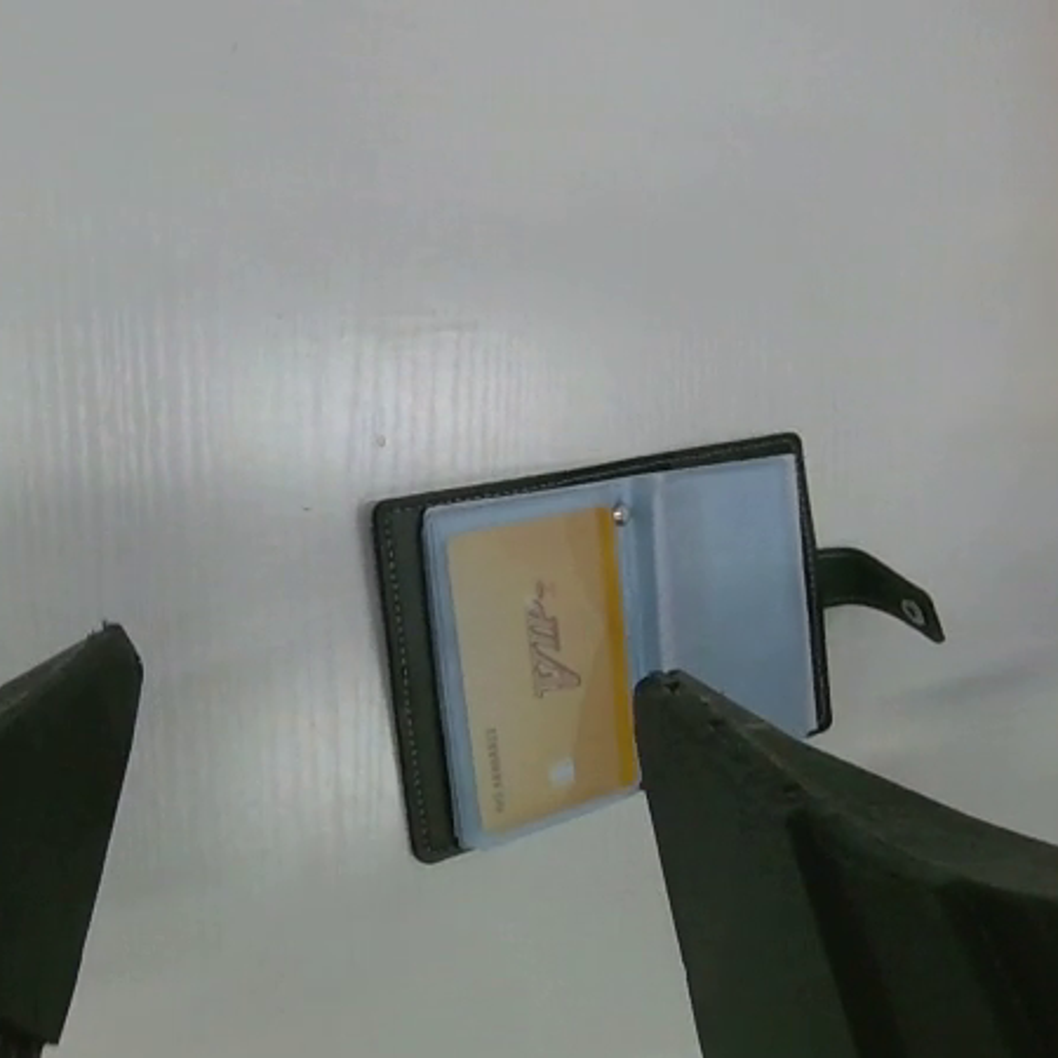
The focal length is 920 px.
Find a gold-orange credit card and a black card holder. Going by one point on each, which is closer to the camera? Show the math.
Gold-orange credit card: pixel (539, 600), depth ≈ 25.9 cm
Black card holder: pixel (835, 574), depth ≈ 31.8 cm
Comparison: 25.9 < 31.8
Closer to the camera: gold-orange credit card
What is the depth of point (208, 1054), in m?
0.239
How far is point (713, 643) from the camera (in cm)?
29.3
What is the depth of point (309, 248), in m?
0.236
